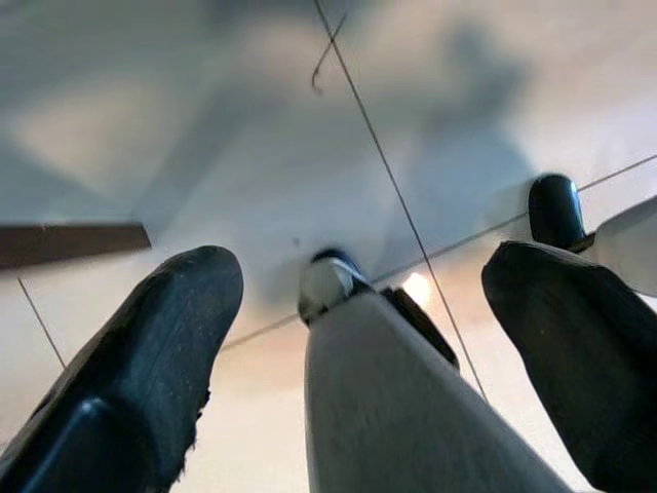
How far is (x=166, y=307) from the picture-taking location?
0.224ft

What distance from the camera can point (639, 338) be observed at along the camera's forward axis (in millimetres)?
63

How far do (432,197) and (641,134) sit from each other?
1.034 feet

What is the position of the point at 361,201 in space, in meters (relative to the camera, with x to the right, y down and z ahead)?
(0.038, -0.065, 0.599)

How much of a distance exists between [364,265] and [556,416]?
52.7 centimetres

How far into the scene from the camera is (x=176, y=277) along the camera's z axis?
76 mm

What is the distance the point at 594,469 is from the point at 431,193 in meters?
0.55

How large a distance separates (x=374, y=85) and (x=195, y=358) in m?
0.57

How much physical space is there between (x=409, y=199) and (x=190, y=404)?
55.2 centimetres

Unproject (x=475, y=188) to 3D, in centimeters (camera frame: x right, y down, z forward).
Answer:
(20.3, -8.4, 59.9)

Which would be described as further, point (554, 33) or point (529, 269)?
point (554, 33)

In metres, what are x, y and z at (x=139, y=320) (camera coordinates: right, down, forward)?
(-0.031, 0.012, 0.064)

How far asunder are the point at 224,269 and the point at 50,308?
0.64 metres

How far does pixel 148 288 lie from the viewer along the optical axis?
0.234 ft

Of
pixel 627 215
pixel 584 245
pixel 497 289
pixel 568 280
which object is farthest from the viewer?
pixel 584 245

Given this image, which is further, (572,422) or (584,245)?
(584,245)

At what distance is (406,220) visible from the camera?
60.2cm

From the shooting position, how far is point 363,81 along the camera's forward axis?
0.59m

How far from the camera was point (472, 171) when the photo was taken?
0.60 metres

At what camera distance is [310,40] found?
0.58 meters

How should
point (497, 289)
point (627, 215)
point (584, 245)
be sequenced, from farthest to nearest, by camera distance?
point (584, 245)
point (627, 215)
point (497, 289)

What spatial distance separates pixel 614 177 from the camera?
0.60m

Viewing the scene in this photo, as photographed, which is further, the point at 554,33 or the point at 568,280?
the point at 554,33
